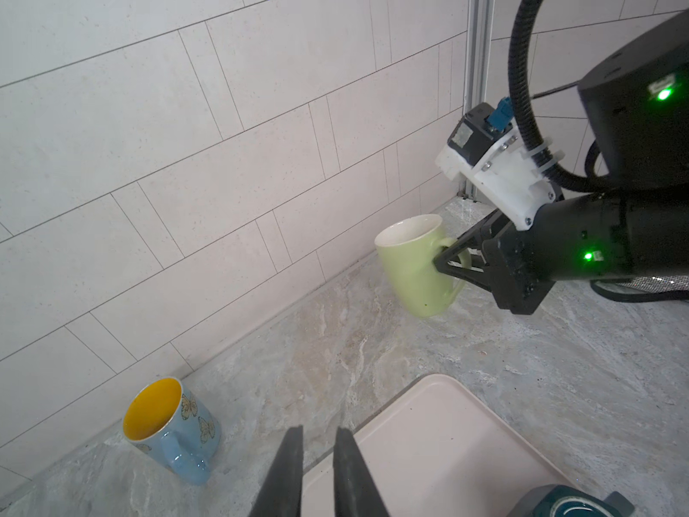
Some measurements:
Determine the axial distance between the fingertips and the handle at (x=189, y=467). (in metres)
0.155 m along the approach axis.
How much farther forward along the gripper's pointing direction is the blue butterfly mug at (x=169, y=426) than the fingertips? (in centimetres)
18.4 cm more.
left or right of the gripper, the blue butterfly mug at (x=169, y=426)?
For the blue butterfly mug at (x=169, y=426), it's left.
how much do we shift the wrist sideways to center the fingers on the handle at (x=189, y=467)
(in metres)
0.148 m to the left, approximately.
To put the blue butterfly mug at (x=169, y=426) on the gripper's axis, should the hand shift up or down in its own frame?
Shift down.
